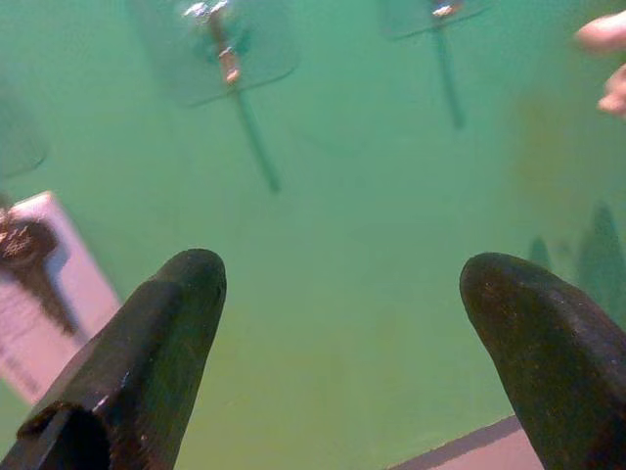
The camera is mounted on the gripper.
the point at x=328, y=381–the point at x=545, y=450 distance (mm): 182
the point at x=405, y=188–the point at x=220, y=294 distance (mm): 124
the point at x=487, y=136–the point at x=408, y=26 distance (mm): 67
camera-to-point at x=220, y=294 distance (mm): 97
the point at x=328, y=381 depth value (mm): 243
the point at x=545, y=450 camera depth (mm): 70
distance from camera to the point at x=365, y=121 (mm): 173
